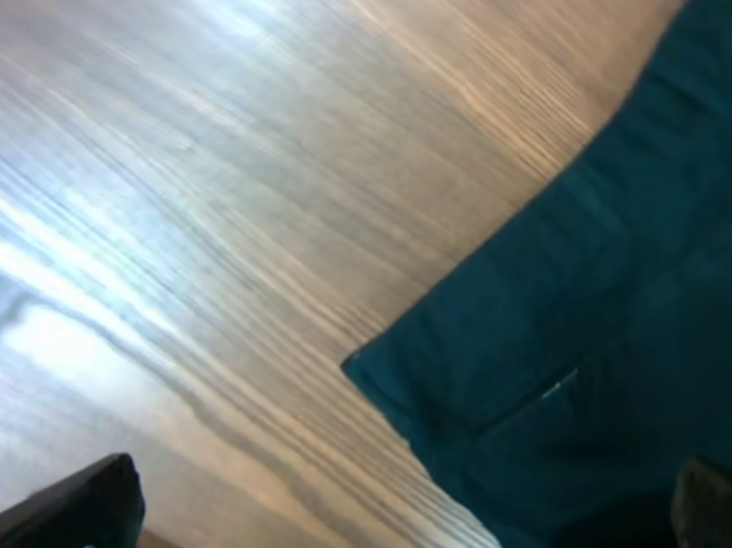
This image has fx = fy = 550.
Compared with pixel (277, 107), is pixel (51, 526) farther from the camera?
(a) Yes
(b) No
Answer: b
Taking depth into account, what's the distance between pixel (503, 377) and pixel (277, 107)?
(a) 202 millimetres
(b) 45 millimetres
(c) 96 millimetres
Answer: a
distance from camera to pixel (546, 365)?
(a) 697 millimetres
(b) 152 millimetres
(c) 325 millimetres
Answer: c
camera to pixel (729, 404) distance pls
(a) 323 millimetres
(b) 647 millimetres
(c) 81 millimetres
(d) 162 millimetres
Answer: a
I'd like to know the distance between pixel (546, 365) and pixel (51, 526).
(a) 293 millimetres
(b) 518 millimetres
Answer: a
